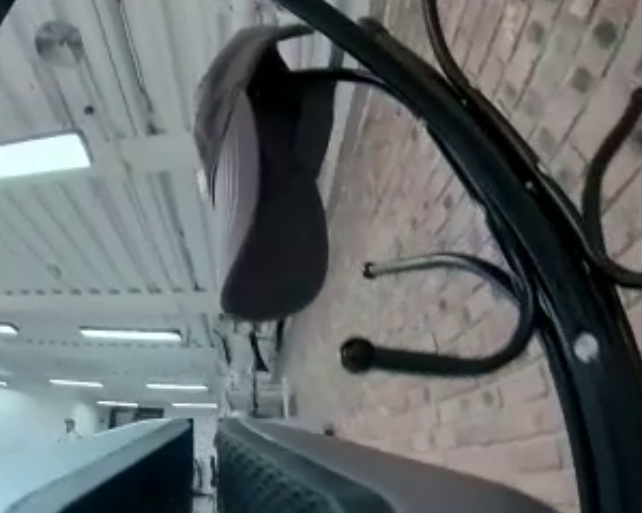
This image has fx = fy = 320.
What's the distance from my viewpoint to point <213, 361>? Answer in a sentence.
The depth of point <213, 361> is 4.35 meters.
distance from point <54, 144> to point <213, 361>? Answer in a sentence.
The actual distance between point <54, 144> and point <213, 361> is close to 3.85 meters.
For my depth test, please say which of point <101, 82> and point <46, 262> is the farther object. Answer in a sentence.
As for point <101, 82> and point <46, 262>, the farther away is point <46, 262>.
